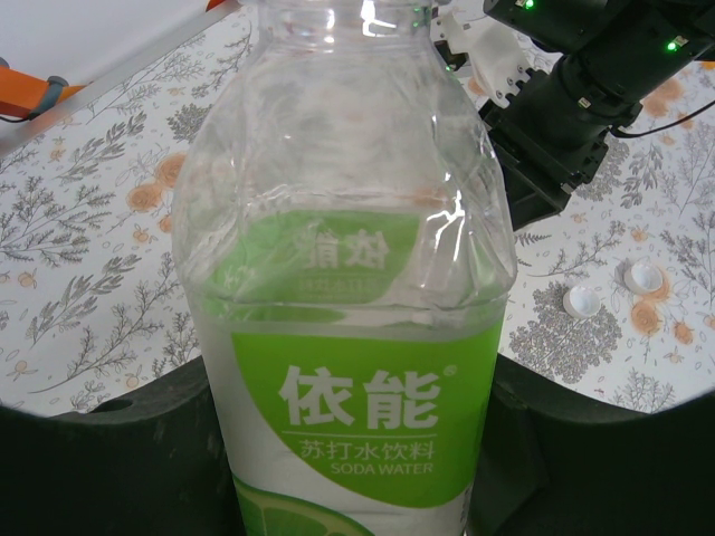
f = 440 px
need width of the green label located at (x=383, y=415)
The green label located at (x=383, y=415) is approximately 0.039 metres in width.
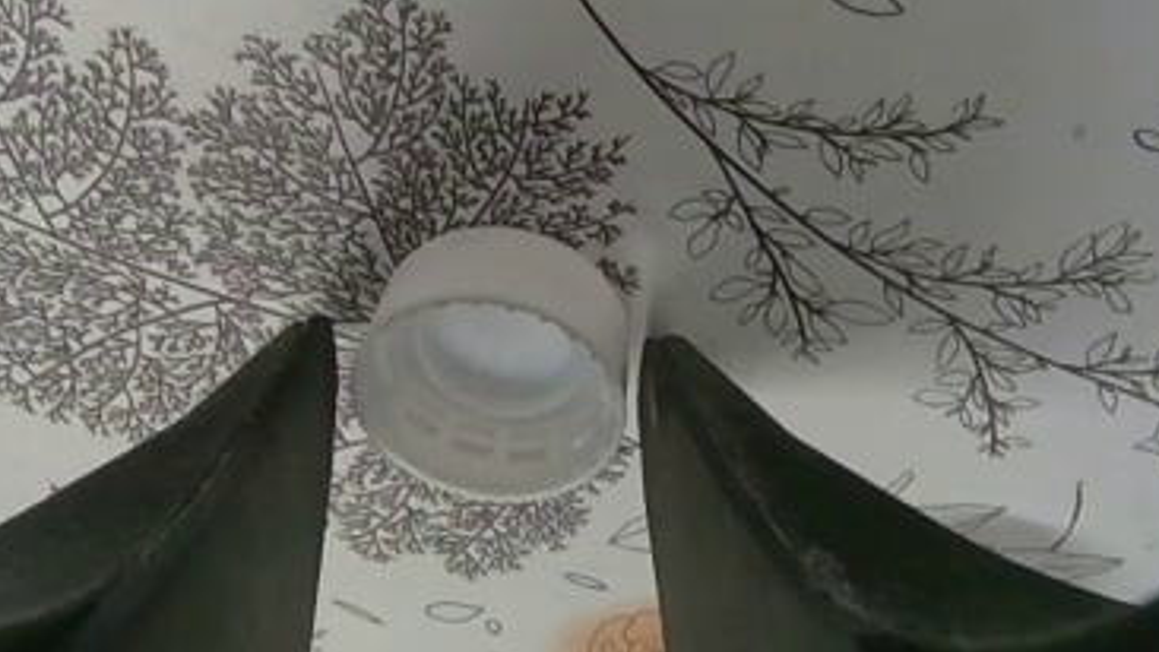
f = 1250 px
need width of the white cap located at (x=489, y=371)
The white cap located at (x=489, y=371) is approximately 0.030 metres in width.
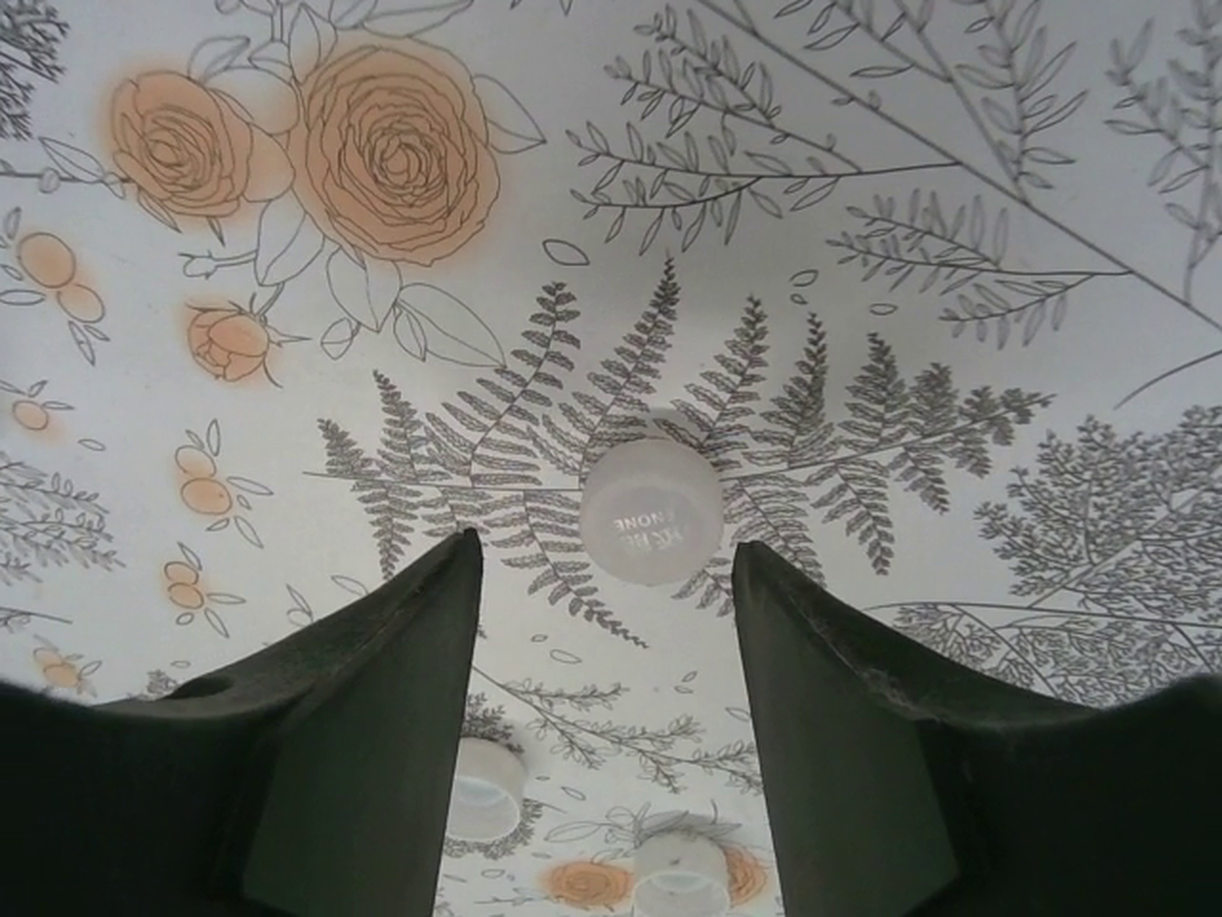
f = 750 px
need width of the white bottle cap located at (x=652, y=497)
The white bottle cap located at (x=652, y=497) is approximately 0.031 metres in width.
